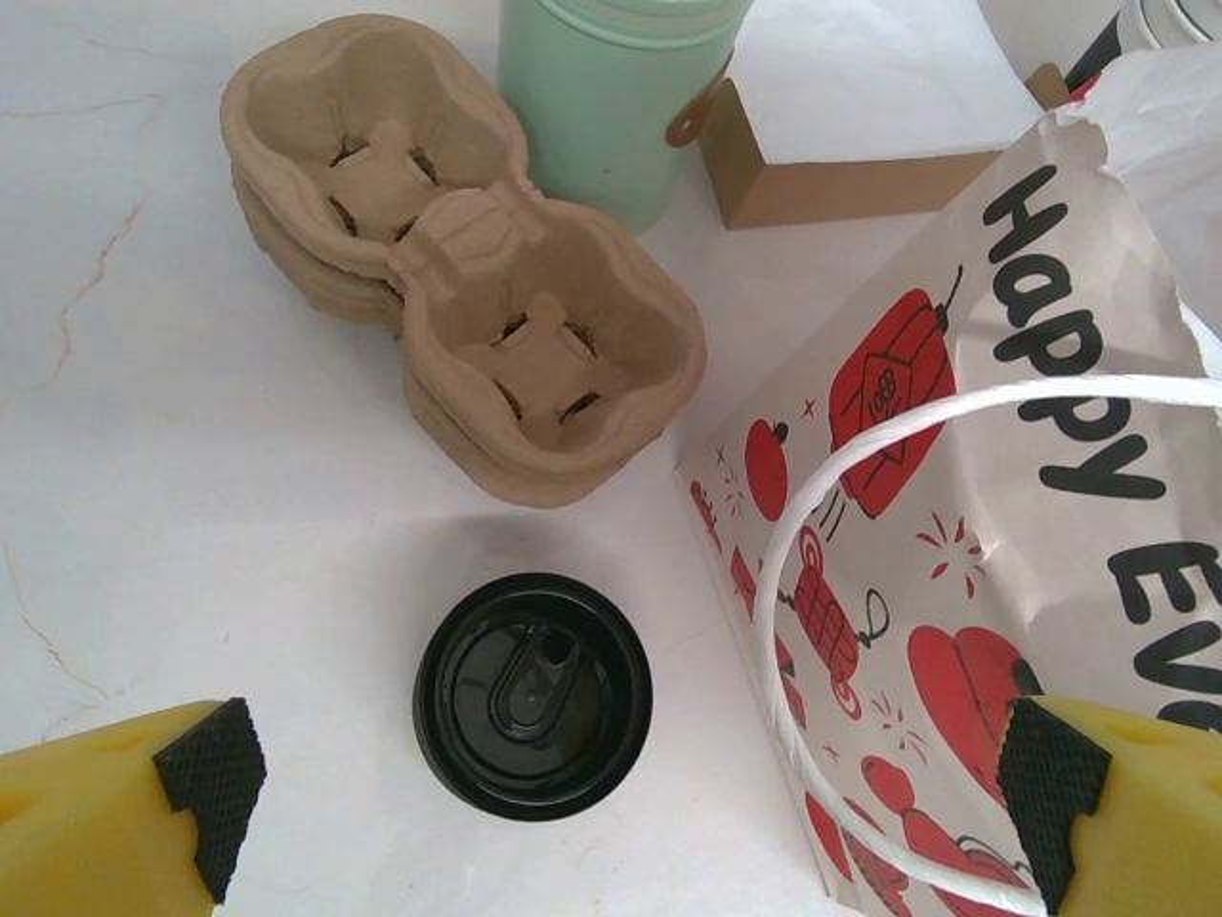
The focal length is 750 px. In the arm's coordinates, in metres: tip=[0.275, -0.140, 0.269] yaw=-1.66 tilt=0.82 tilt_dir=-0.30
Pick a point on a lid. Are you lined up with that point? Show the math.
Lid: at (531, 707)
Where the gripper would land if it went straight down: (505, 734)
Error right in the picture: about 0.010 m
Error up in the picture: about 0.010 m
Picture right, in the arm's axes = (cos(yaw), sin(yaw)) = (cos(-1.66), sin(-1.66)) = (-0.089, -0.996)
Picture up, in the arm's axes = (-sin(yaw), cos(yaw)) = (0.996, -0.089)
Move = error right * picture right + error up * picture up = 0.010 * (-0.089, -0.996) + 0.010 * (0.996, -0.089) = (0.009, -0.011) m
New position = tip + move = (0.275, -0.140) + (0.009, -0.011) = (0.284, -0.151) m
Distance to move = sqrt(0.009^2 + (-0.011)^2) = 0.014 m
Lined up (within 0.02 m)? 0.014 < 0.02, so yes
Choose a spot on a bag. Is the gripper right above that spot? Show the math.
Bag: at (986, 558)
Where the gripper would land if it went straight down: (505, 734)
Error right in the picture: about 0.082 m
Error up in the picture: about 0.031 m
Picture right, in the arm's axes = (cos(yaw), sin(yaw)) = (cos(-1.66), sin(-1.66)) = (-0.089, -0.996)
Picture up, in the arm's axes = (-sin(yaw), cos(yaw)) = (0.996, -0.089)
Move = error right * picture right + error up * picture up = 0.082 * (-0.089, -0.996) + 0.031 * (0.996, -0.089) = (0.024, -0.084) m
New position = tip + move = (0.275, -0.140) + (0.024, -0.084) = (0.299, -0.224) m
Distance to move = sqrt(0.024^2 + (-0.084)^2) = 0.087 m
Lined up (within 0.02 m)? 0.087 >= 0.02, so no
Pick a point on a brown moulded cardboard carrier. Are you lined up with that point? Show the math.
Brown moulded cardboard carrier: at (554, 348)
Where the gripper would land if it went straight down: (505, 734)
Error right in the picture: about 0.014 m
Error up in the picture: about 0.159 m
Picture right, in the arm's axes = (cos(yaw), sin(yaw)) = (cos(-1.66), sin(-1.66)) = (-0.089, -0.996)
Picture up, in the arm's axes = (-sin(yaw), cos(yaw)) = (0.996, -0.089)
Move = error right * picture right + error up * picture up = 0.014 * (-0.089, -0.996) + 0.159 * (0.996, -0.089) = (0.157, -0.028) m
New position = tip + move = (0.275, -0.140) + (0.157, -0.028) = (0.432, -0.168) m
Distance to move = sqrt(0.157^2 + (-0.028)^2) = 0.159 m
Lined up (within 0.02 m)? 0.159 >= 0.02, so no
